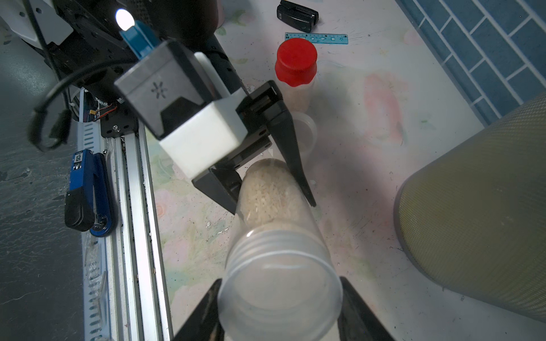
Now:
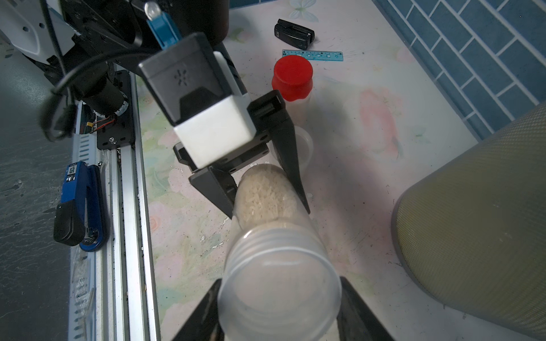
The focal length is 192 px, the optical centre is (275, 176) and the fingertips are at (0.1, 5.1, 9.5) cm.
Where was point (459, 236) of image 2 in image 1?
[461, 221]
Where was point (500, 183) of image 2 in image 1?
[504, 168]
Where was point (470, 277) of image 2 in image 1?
[470, 260]
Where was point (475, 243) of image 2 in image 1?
[476, 227]
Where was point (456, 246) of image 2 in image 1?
[458, 231]
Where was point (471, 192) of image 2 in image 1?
[475, 177]
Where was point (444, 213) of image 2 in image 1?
[447, 199]
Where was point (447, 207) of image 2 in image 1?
[450, 192]
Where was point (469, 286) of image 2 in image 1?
[468, 269]
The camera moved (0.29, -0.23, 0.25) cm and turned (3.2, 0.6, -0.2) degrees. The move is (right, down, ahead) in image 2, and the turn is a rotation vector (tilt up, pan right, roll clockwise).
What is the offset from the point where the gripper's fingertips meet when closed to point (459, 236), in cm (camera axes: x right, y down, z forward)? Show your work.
In image 1: (461, 221)
Lens distortion: small
Without the rotation = (461, 221) rotated by (-3.2, -0.6, 0.2) degrees = (460, 233)
Parallax in y = 233 − 236 = -3 px, too small to triangulate
Depth by eye ≈ 22.0 cm
Right of the camera ≈ 21.2 cm
Down from the camera ≈ 6.4 cm
From the fingertips = (right, down, depth) − fingertips = (21.2, 6.4, 22.0) − (0.1, 5.1, 9.5) = (21.1, 1.3, 12.5) cm
Would the fingertips close on that exact spot? no
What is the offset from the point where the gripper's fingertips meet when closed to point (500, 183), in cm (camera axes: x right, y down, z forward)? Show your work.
In image 1: (504, 168)
Lens distortion: small
Without the rotation = (504, 168) rotated by (-3.2, -0.6, 0.2) degrees = (499, 180)
Parallax in y = 180 − 183 = -3 px, too small to triangulate
Depth by eye ≈ 17.9 cm
Right of the camera = (x − centre x) × depth ÷ focal length = (500 − 275) × 17.9 ÷ 192 = 21.0 cm
Down from the camera = (y − centre y) × depth ÷ focal length = (183 − 176) × 17.9 ÷ 192 = 0.7 cm
From the fingertips = (right, down, depth) − fingertips = (21.0, 0.7, 17.9) − (0.1, 5.1, 9.5) = (20.9, -4.4, 8.4) cm
Would the fingertips close on that exact spot? no
